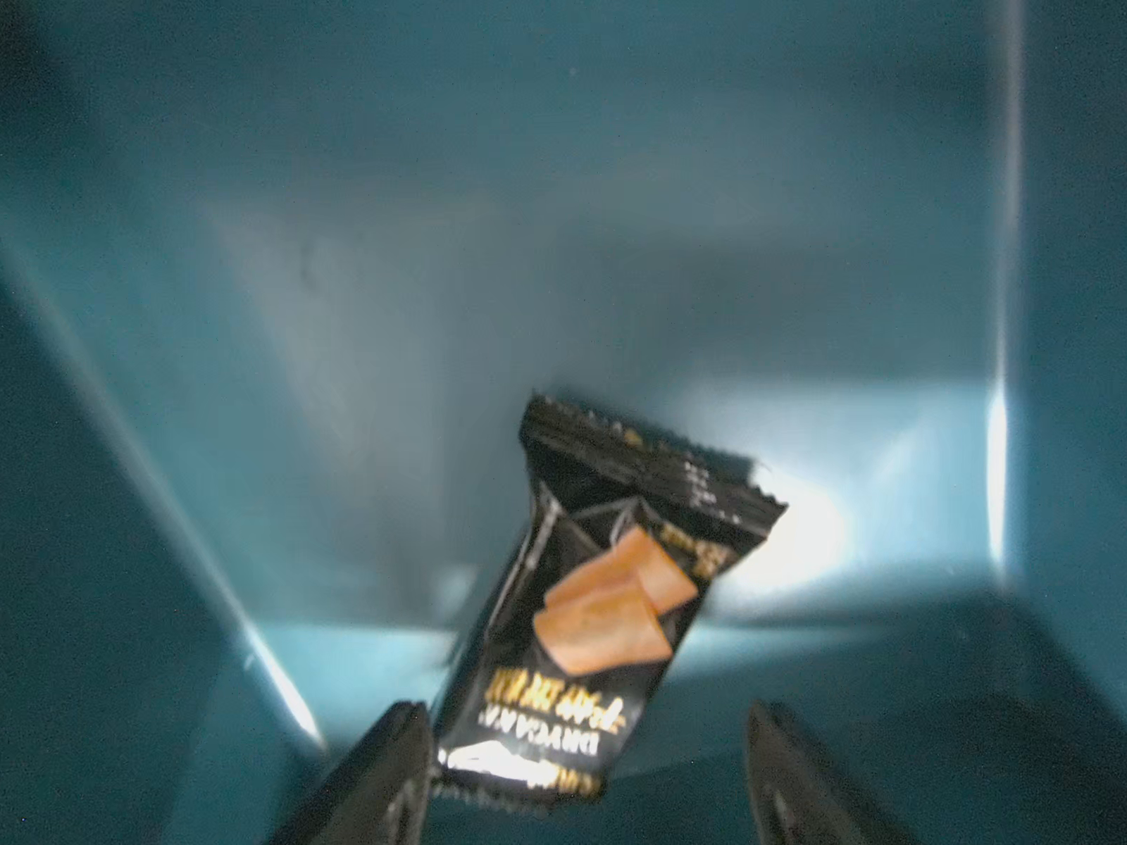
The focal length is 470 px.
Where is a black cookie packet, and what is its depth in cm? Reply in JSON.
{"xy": [638, 526], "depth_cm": 9.9}
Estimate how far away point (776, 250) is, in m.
0.088
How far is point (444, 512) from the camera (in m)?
0.107
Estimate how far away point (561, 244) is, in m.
0.088
